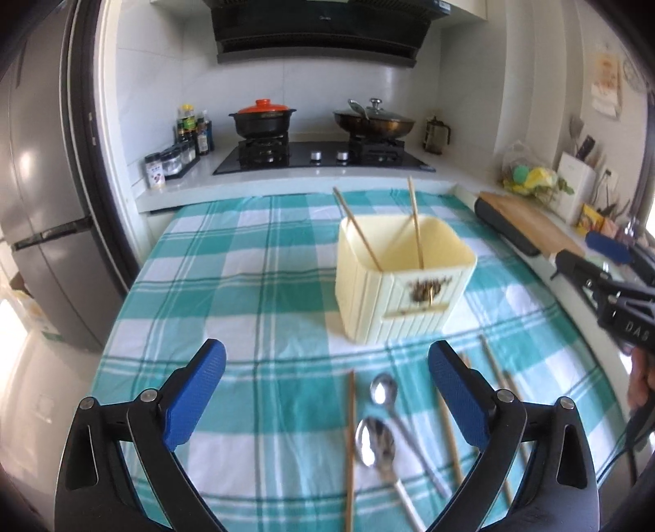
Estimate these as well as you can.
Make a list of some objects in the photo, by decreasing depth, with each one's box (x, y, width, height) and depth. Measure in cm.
1. black gas stove: [214, 135, 221, 40]; 82.1 cm
2. spice jar: [185, 138, 11, 25]; 79.4 cm
3. black pot: [229, 109, 67, 30]; 74.1 cm
4. spice jar: [160, 146, 23, 31]; 66.4 cm
5. spice jar: [145, 152, 20, 36]; 60.3 cm
6. cream plastic container: [336, 215, 141, 129]; 27.8 cm
7. metal spoon: [370, 373, 82, 127]; 25.7 cm
8. wooden chopstick: [435, 388, 29, 98]; 25.1 cm
9. wooden chopstick: [345, 370, 11, 162]; 22.5 cm
10. metal spoon: [355, 417, 71, 115]; 20.8 cm

